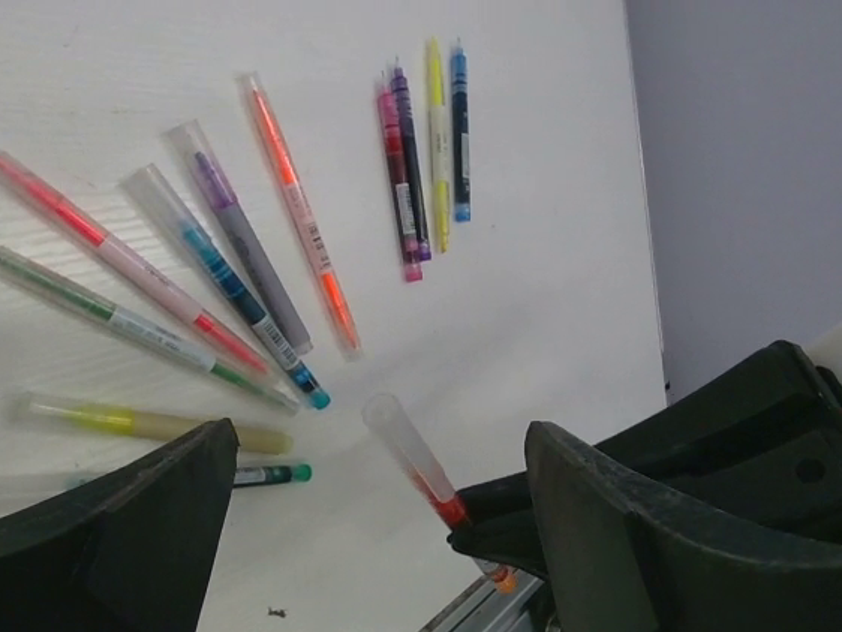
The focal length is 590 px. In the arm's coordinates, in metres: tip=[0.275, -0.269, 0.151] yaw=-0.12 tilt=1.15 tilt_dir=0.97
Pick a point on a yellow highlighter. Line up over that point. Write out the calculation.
Yellow highlighter: pixel (104, 418)
Where the gripper would land: (157, 419)
Error right in the picture ≈ -0.022 m
Error up in the picture ≈ 0.000 m
Picture right, in the arm's axes = (cos(yaw), sin(yaw)) = (cos(-0.12), sin(-0.12)) = (0.993, -0.120)
Picture up, in the arm's axes = (-sin(yaw), cos(yaw)) = (0.120, 0.993)
Move = error right × picture right + error up × picture up = -0.022 × (0.993, -0.120) + 0.000 × (0.120, 0.993) = (-0.022, 0.003) m
New position = tip + move = (0.275, -0.269) + (-0.022, 0.003) = (0.253, -0.266) m
Distance to move = √((-0.022)² + 0.003²) = 0.022 m
Lined up to begin with (within 0.02 m)? 0.022 ≥ 0.02, so no
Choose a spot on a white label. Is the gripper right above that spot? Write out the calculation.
White label: pixel (126, 322)
Where the gripper would land: (157, 419)
Error right in the picture ≈ -0.015 m
Error up in the picture ≈ 0.039 m
Picture right, in the arm's axes = (cos(yaw), sin(yaw)) = (cos(-0.12), sin(-0.12)) = (0.993, -0.120)
Picture up, in the arm's axes = (-sin(yaw), cos(yaw)) = (0.120, 0.993)
Move = error right × picture right + error up × picture up = -0.015 × (0.993, -0.120) + 0.039 × (0.120, 0.993) = (-0.010, 0.041) m
New position = tip + move = (0.275, -0.269) + (-0.010, 0.041) = (0.265, -0.228) m
Distance to move = √((-0.010)² + 0.041²) = 0.042 m
Lined up (within 0.02 m)? 0.042 ≥ 0.02, so no
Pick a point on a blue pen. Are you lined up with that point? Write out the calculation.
Blue pen: pixel (147, 186)
Where the gripper would land: (157, 419)
Error right in the picture ≈ -0.007 m
Error up in the picture ≈ 0.098 m
Picture right, in the arm's axes = (cos(yaw), sin(yaw)) = (cos(-0.12), sin(-0.12)) = (0.993, -0.120)
Picture up, in the arm's axes = (-sin(yaw), cos(yaw)) = (0.120, 0.993)
Move = error right × picture right + error up × picture up = -0.007 × (0.993, -0.120) + 0.098 × (0.120, 0.993) = (0.005, 0.098) m
New position = tip + move = (0.275, -0.269) + (0.005, 0.098) = (0.280, -0.171) m
Distance to move = √(0.005² + 0.098²) = 0.098 m
Lined up (within 0.02 m)? 0.098 ≥ 0.02, so no
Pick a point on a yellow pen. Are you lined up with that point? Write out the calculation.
Yellow pen: pixel (436, 83)
Where the gripper would land: (157, 419)
Error right in the picture ≈ 0.172 m
Error up in the picture ≈ 0.210 m
Picture right, in the arm's axes = (cos(yaw), sin(yaw)) = (cos(-0.12), sin(-0.12)) = (0.993, -0.120)
Picture up, in the arm's axes = (-sin(yaw), cos(yaw)) = (0.120, 0.993)
Move = error right × picture right + error up × picture up = 0.172 × (0.993, -0.120) + 0.210 × (0.120, 0.993) = (0.196, 0.188) m
New position = tip + move = (0.275, -0.269) + (0.196, 0.188) = (0.471, -0.081) m
Distance to move = √(0.196² + 0.188²) = 0.272 m
Lined up (within 0.02 m)? 0.272 ≥ 0.02, so no
